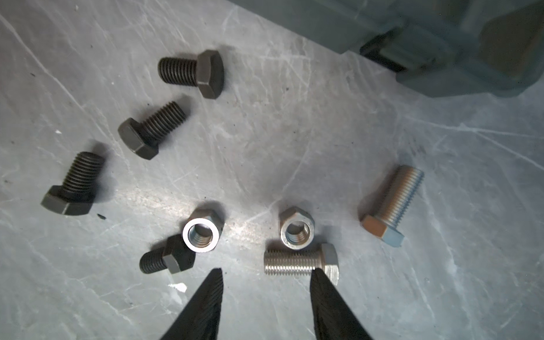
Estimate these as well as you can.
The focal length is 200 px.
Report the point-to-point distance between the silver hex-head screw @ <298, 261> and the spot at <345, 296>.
61 millimetres
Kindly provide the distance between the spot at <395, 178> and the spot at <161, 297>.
192 millimetres
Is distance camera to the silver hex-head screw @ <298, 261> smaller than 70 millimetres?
nope
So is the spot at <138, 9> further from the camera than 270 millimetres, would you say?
nope
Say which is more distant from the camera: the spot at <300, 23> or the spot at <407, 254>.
the spot at <407, 254>
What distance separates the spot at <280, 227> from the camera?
136 millimetres
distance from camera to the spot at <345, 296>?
162 millimetres
